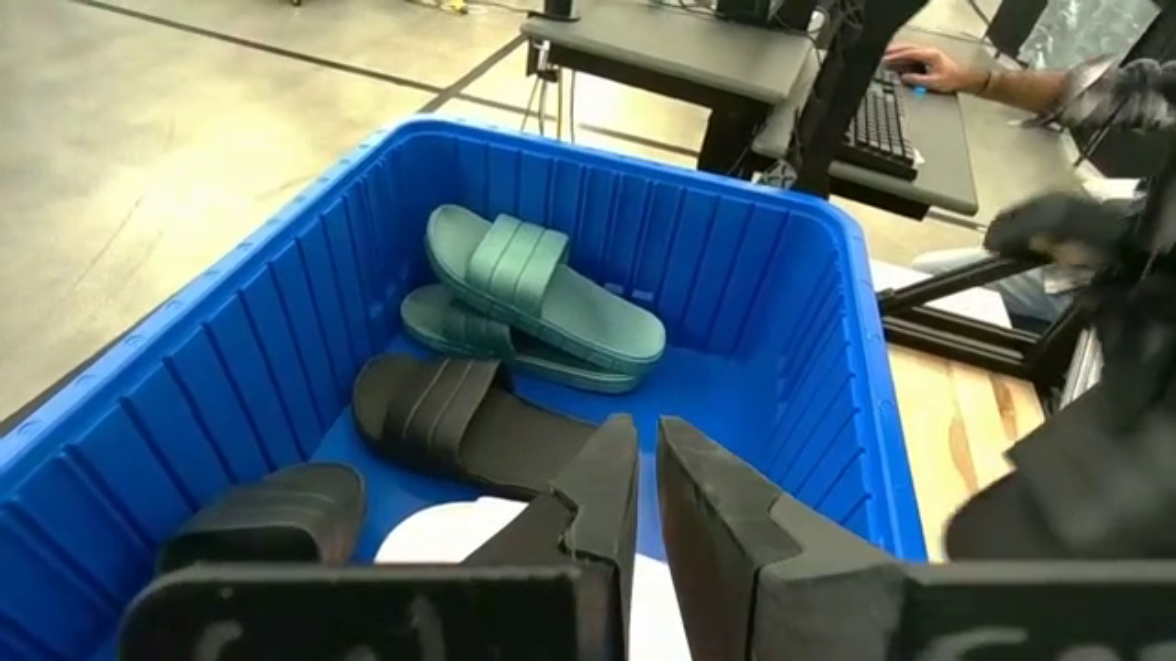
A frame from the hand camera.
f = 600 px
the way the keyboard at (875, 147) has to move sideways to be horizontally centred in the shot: left.
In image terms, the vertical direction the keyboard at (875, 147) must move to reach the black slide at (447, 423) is down.
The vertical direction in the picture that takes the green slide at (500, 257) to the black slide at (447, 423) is down.
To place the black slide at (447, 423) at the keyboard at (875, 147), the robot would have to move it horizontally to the right in the image.
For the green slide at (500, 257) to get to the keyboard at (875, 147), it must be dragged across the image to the right.
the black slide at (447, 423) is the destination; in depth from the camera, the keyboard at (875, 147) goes closer
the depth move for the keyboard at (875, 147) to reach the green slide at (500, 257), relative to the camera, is closer
